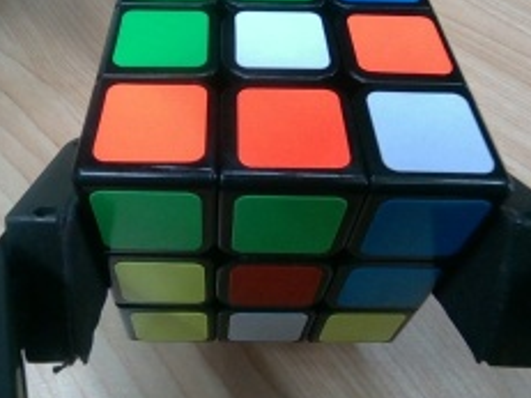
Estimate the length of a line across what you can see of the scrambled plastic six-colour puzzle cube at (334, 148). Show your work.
Physical size ≈ 5.8 cm
Opposite edges: (79, 148), (493, 148)
Size in the image = 493 - 79 = 414 px
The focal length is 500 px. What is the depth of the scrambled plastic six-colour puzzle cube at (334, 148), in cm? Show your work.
Depth = focal length * physical size / size in the image = 500 * 5.8 / 414 = 7.0 cm
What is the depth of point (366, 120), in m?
0.073
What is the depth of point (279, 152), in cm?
6.9
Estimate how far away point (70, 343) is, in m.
0.072
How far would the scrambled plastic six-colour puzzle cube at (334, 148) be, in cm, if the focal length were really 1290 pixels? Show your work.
Depth = focal length * physical size / size in the image = 1290 * 5.8 / 414 = 18.1 cm
